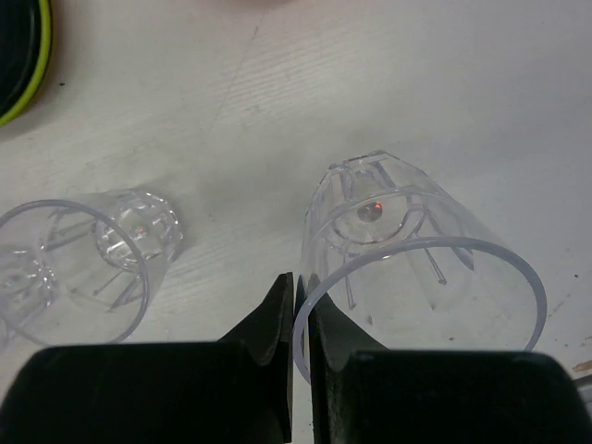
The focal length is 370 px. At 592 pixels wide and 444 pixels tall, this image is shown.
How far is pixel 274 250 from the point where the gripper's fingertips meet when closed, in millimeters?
123

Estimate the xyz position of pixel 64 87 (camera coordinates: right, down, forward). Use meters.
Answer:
(-0.158, -0.093, 0.237)

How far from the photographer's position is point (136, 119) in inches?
9.59

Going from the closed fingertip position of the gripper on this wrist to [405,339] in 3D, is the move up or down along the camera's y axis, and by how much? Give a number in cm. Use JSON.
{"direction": "down", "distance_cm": 6.3}

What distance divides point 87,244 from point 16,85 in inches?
4.38

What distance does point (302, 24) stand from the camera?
0.23 metres

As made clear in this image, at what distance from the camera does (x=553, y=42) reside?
0.772 feet

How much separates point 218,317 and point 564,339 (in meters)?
0.28

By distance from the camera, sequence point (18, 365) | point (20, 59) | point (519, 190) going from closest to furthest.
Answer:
point (20, 59) → point (519, 190) → point (18, 365)

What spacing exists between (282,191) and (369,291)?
0.10 meters

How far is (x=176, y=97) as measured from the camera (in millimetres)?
240

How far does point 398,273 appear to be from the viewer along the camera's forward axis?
0.26m

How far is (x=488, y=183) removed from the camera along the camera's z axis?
261 mm

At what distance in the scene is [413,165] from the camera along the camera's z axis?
0.839 feet

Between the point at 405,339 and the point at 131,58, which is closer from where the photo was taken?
the point at 131,58

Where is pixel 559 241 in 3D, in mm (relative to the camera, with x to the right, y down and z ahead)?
(195, 11, 274)

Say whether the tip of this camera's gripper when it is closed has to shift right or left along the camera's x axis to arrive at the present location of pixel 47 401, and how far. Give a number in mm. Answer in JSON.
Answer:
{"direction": "left", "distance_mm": 21}

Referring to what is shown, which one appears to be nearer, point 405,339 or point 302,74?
point 302,74

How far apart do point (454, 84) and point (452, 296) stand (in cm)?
14.7

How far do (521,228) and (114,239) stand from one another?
0.993 feet

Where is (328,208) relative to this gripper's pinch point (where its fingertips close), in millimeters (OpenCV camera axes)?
(19, -31, 109)

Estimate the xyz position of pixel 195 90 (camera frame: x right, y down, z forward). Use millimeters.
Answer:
(-71, -91, 239)

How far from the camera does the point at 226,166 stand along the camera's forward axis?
0.831 feet

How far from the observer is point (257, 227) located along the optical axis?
0.27 metres

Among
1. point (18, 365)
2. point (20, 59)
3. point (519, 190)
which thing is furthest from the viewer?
point (18, 365)

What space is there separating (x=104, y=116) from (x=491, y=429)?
10.86 inches
